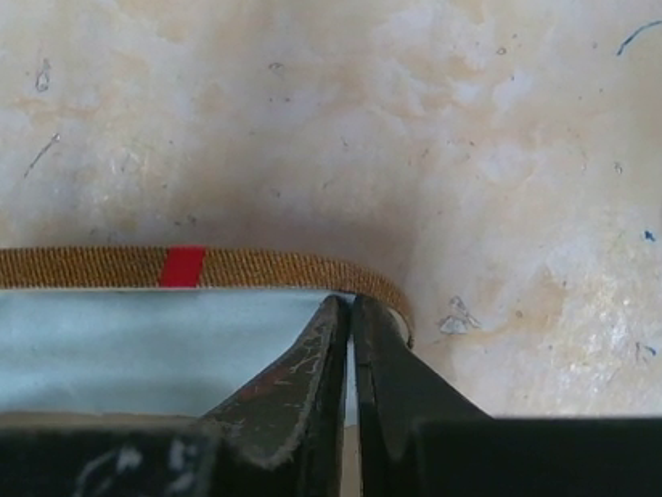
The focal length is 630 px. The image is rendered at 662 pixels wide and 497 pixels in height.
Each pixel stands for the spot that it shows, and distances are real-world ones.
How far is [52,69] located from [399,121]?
0.115m

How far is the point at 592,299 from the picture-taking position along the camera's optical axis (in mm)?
185

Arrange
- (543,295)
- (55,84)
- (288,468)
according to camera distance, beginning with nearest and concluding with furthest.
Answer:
1. (288,468)
2. (543,295)
3. (55,84)

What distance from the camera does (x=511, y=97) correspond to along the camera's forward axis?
182 mm

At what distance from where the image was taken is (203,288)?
154 mm

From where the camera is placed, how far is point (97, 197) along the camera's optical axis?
21.1 centimetres

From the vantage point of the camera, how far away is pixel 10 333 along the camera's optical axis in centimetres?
17.1

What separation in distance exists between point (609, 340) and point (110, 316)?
0.467 ft

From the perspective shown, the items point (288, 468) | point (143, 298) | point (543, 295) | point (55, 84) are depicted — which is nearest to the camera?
point (288, 468)

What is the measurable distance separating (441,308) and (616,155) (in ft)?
0.226

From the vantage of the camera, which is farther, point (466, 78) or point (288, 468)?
point (466, 78)

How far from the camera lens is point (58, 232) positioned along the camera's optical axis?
0.215 m

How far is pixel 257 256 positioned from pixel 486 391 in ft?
0.287

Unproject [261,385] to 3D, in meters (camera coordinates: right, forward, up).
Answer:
(-0.010, 0.094, -0.020)

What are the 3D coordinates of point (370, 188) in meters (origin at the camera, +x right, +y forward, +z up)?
(0.012, 0.193, 0.018)

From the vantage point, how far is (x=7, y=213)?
0.217 meters

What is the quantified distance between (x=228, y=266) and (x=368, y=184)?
0.190 feet

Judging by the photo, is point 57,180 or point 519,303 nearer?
point 519,303

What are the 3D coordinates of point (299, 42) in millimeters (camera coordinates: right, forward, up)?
(-9, 191, 63)

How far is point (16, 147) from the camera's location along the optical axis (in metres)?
0.214

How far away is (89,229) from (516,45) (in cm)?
14.8

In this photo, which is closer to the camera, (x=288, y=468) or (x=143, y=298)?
(x=288, y=468)

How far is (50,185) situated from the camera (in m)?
0.213
